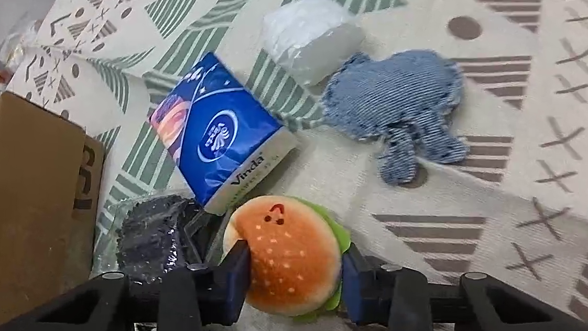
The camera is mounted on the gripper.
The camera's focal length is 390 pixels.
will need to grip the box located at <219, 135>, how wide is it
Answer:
About 4.8 centimeters.
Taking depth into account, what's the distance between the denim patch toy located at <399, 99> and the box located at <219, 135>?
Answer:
About 8.0 centimeters.
